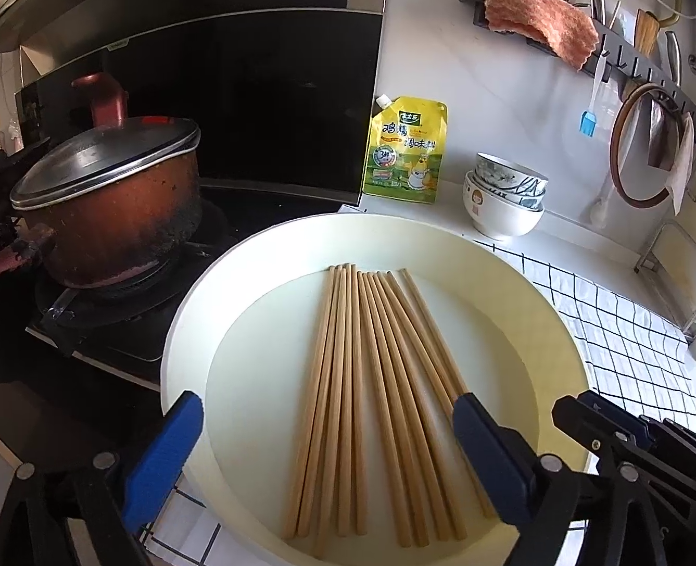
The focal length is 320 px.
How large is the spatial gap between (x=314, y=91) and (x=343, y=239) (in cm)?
25.0

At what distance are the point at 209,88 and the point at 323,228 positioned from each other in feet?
1.09

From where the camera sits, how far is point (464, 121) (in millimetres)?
454

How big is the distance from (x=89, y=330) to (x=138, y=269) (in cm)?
8.6

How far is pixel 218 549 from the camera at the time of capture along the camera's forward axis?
12.9 centimetres

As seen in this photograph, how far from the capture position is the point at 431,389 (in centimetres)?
22.3

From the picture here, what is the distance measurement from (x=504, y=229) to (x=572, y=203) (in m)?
0.23

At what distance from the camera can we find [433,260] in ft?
0.99

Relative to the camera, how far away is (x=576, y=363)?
0.626 ft

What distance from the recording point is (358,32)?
325 millimetres

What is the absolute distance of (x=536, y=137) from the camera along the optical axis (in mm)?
440

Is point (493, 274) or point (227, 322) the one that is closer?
point (227, 322)

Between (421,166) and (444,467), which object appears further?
(421,166)

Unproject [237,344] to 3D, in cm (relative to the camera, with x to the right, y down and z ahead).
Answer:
(-8.4, 4.7, 22.9)

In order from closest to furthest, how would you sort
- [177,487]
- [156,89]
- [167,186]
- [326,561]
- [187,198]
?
[326,561] → [177,487] → [167,186] → [187,198] → [156,89]

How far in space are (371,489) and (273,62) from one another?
1.617ft

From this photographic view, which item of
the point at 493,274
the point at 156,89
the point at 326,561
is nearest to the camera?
the point at 326,561

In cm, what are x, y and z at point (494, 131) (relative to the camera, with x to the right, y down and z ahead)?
(24.8, -25.7, 45.3)

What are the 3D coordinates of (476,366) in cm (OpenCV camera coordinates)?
(10.8, 6.8, 24.5)

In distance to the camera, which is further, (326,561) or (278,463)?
(278,463)

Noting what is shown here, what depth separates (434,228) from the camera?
0.29m

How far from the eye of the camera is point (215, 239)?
279 millimetres

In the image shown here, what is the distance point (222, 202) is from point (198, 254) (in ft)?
0.71
